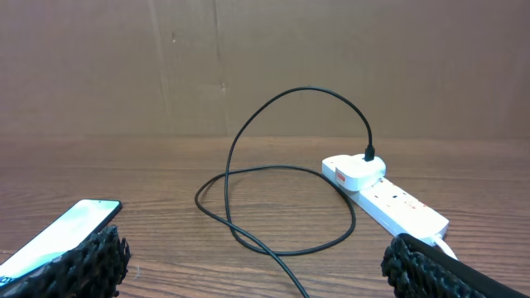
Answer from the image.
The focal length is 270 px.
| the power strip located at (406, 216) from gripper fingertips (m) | 0.30 |
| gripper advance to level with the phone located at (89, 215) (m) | 0.24 |
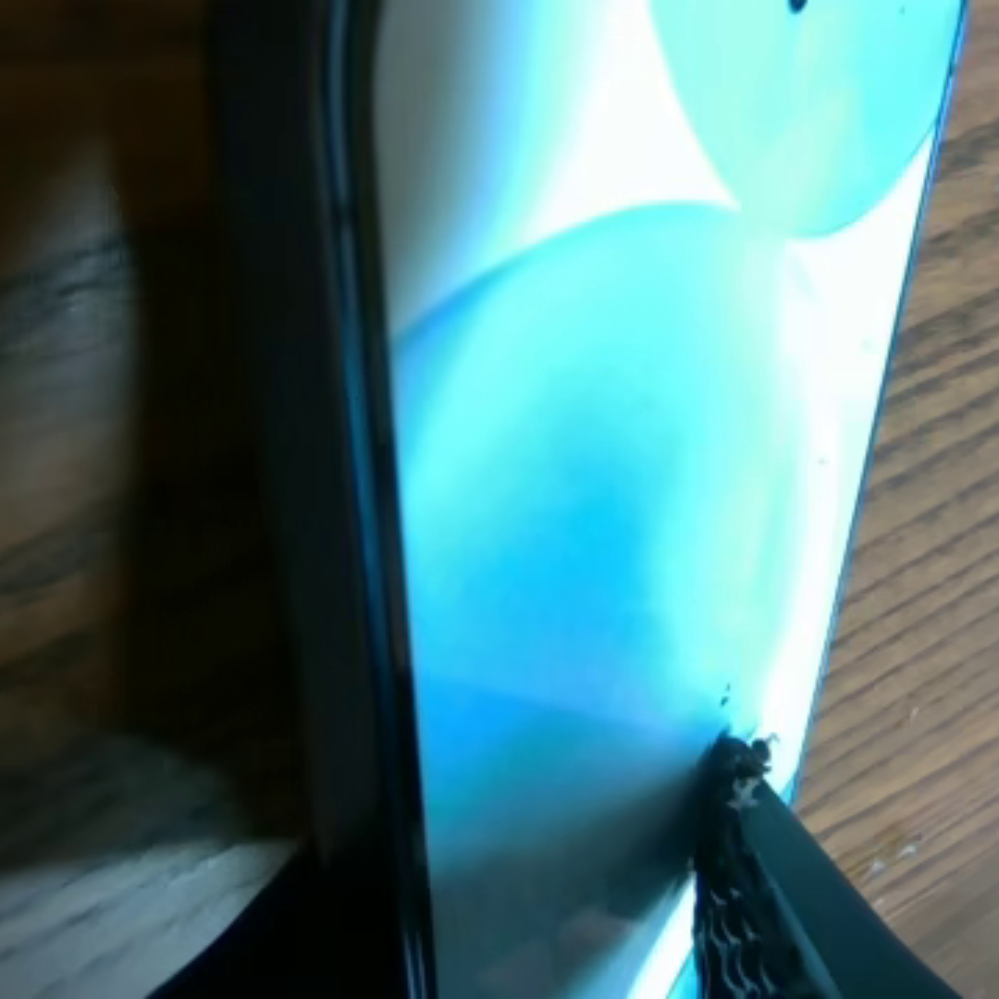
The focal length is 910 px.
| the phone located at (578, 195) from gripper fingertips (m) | 0.06 |
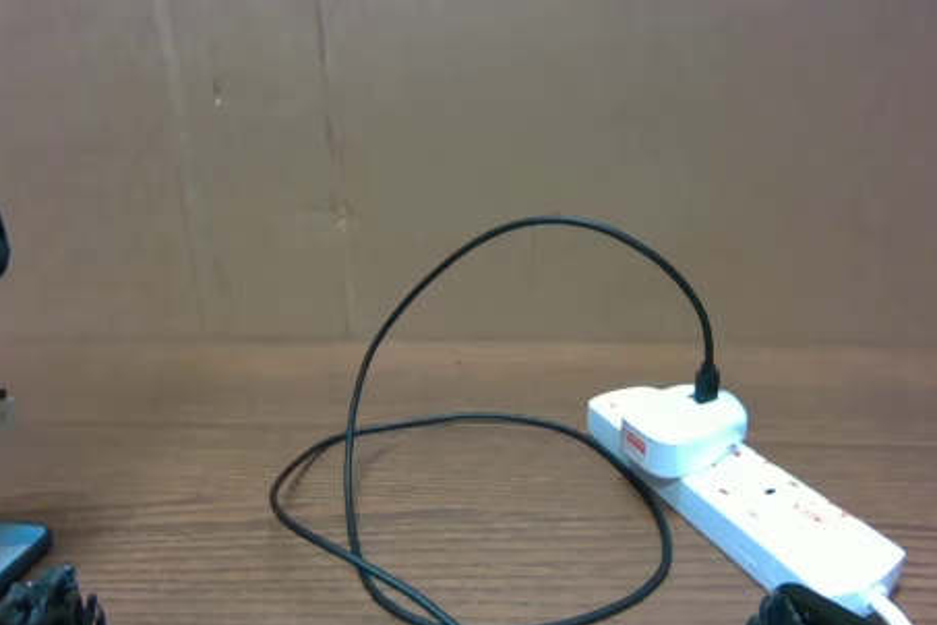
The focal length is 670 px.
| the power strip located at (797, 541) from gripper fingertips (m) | 0.30 |
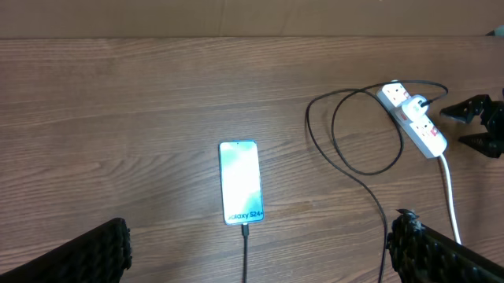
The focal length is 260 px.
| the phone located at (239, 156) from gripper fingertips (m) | 0.41 |
